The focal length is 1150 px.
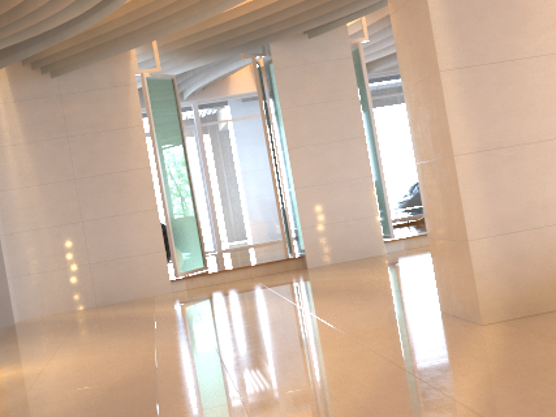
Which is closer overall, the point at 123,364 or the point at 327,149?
the point at 123,364

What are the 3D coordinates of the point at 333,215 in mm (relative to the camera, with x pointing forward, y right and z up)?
(17916, 873, -111)

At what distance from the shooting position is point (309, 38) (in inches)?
703

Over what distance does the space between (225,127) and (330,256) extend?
8.18 meters

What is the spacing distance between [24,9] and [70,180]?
4.87 m

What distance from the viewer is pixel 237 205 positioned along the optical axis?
83.5ft

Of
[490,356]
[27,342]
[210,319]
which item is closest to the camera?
[490,356]

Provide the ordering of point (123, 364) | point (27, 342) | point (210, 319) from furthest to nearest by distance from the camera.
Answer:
point (27, 342), point (210, 319), point (123, 364)

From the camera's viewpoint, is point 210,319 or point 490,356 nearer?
point 490,356

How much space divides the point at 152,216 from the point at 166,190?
47 centimetres

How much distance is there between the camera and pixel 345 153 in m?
17.9

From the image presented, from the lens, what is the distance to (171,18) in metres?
14.9

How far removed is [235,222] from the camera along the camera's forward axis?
25.5 metres

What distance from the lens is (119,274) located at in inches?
702

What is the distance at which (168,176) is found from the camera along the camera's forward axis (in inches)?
717

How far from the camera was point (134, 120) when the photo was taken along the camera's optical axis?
1788cm

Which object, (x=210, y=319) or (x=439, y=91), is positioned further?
(x=210, y=319)

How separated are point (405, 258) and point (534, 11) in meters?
8.31

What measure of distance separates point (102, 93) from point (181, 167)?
177cm

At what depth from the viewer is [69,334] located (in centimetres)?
1380

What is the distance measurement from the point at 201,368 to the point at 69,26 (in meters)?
6.56

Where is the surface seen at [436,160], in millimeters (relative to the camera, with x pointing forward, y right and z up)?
(8822, 1223, 366)

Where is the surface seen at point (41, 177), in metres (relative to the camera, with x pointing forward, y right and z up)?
(17.72, -3.54, 0.46)
